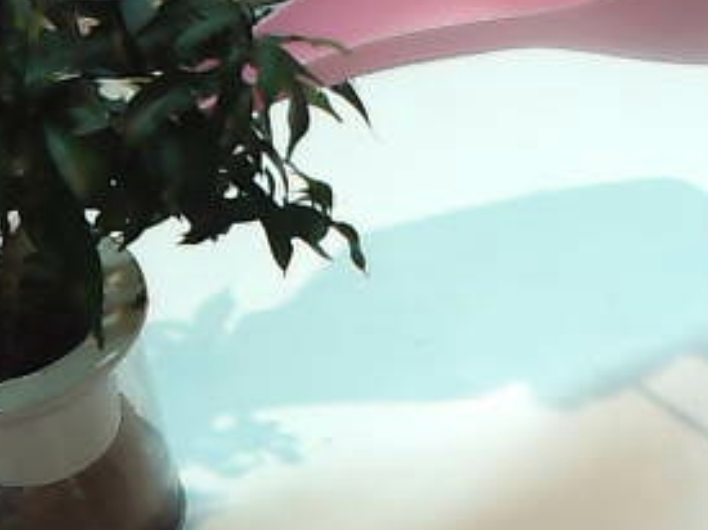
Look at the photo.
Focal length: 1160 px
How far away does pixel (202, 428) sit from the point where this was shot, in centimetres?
59.4
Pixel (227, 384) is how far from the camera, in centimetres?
61.5
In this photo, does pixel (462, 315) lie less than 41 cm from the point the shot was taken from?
no
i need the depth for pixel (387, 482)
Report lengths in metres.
0.564
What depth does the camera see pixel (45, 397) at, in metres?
0.435
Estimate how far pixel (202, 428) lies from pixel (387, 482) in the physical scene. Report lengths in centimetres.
10.0
